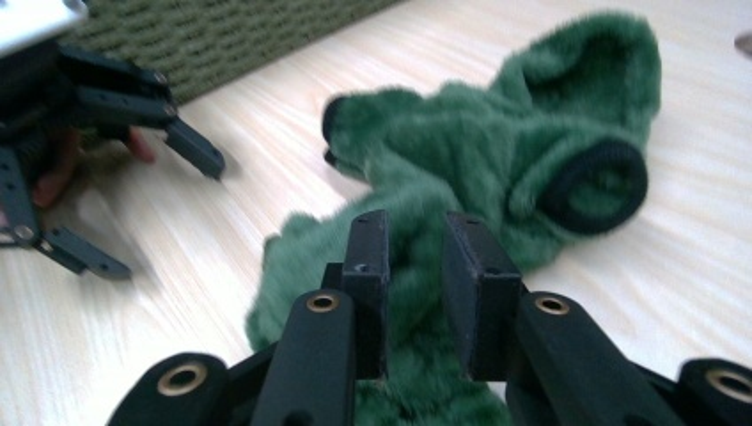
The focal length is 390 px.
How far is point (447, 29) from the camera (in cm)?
35.4
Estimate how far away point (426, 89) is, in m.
0.298
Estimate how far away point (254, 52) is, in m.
0.332
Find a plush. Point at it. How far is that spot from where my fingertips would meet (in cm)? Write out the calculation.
Where the fingertips would meet: at (405, 235), depth ≈ 11.2 cm
Plush: at (518, 151), depth ≈ 16.9 cm
Forward = object depth - fingertip depth = 16.9 - 11.2 = 5.7 cm
Right of the fingertips ≈ 5.4 cm
Down from the fingertips ≈ -3.3 cm
Straight-line distance = √(forward² + right² + down²) = √(5.7² + 5.4² + (-3.3)²) = 8.5 cm
